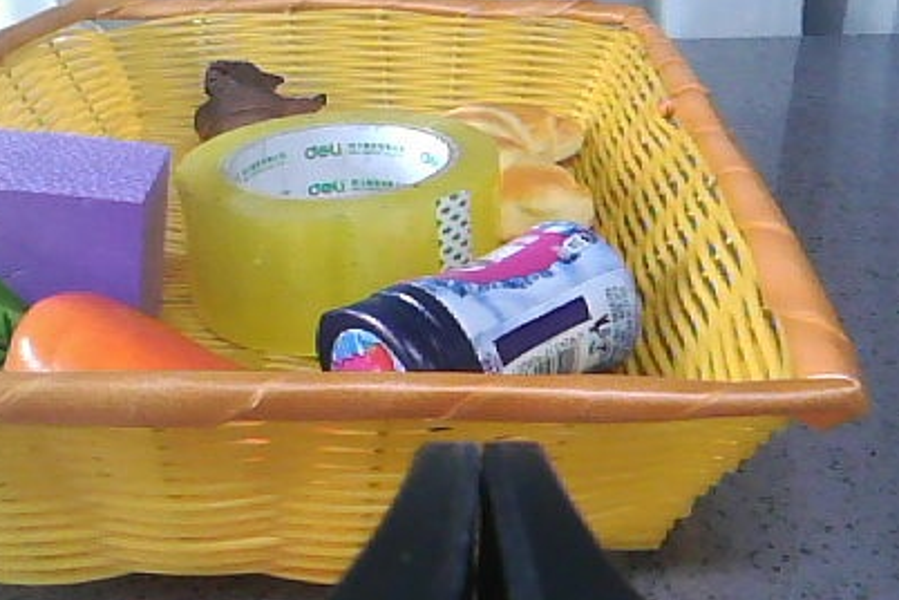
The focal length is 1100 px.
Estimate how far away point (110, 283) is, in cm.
32.4
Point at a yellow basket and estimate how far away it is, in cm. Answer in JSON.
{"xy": [265, 469], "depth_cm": 22.6}
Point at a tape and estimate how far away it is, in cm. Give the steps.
Pixel: (314, 211)
Opposite edges: (188, 252), (497, 204)
Size in the image = sqrt((497 - 188)**2 + (252 - 204)**2) = 313 px
Physical size ~ 10.2 cm
Depth = focal length * physical size / size in the image = 1100 * 10.2 / 313 = 35.8 cm
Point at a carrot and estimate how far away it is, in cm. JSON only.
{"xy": [74, 330], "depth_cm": 28.2}
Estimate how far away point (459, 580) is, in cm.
8.4
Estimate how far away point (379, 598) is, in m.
0.081
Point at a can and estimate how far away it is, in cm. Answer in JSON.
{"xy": [546, 303], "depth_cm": 30.1}
